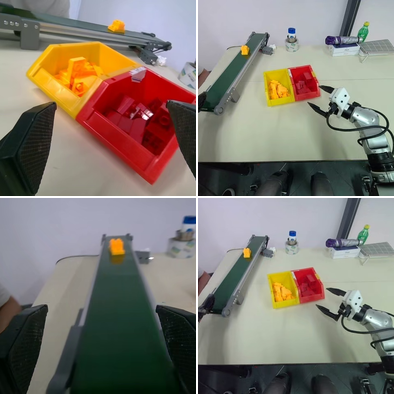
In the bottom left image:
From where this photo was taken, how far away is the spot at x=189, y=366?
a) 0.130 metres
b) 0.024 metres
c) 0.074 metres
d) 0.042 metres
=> c) 0.074 metres
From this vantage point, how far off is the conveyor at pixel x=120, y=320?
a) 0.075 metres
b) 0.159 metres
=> b) 0.159 metres
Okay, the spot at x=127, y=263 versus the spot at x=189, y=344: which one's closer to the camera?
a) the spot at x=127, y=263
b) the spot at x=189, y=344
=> b) the spot at x=189, y=344
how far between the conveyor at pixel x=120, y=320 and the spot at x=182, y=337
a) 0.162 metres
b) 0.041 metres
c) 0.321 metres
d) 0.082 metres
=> d) 0.082 metres
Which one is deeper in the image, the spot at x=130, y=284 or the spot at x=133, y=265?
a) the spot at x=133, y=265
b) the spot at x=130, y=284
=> a) the spot at x=133, y=265
